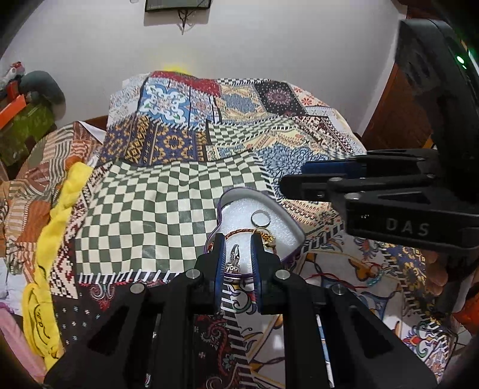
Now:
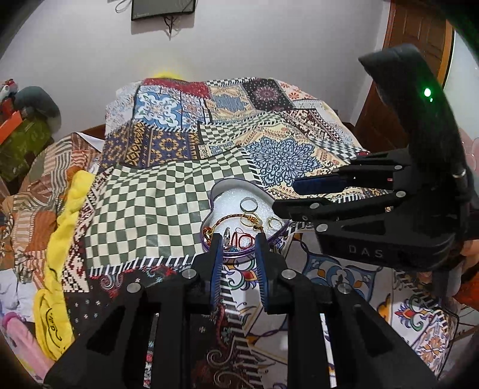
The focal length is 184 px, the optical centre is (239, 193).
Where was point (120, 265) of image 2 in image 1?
[112, 275]
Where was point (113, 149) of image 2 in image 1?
[114, 142]
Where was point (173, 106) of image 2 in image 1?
[181, 101]
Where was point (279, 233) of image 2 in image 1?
[292, 254]
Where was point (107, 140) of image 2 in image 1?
[108, 132]
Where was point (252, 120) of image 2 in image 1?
[264, 123]
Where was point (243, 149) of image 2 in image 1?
[255, 154]
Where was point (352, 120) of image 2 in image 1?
[359, 133]
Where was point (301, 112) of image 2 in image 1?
[313, 119]
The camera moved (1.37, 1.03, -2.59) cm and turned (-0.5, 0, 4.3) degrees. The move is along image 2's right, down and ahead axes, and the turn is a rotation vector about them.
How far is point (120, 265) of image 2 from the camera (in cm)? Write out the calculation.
Match in image 1: (112, 275)
Lens distortion: too large to triangulate
Depth ~ 17.7 cm
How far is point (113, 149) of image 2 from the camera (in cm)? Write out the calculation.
Match in image 1: (114, 142)
Lens distortion: too large to triangulate
Depth ~ 33.6 cm
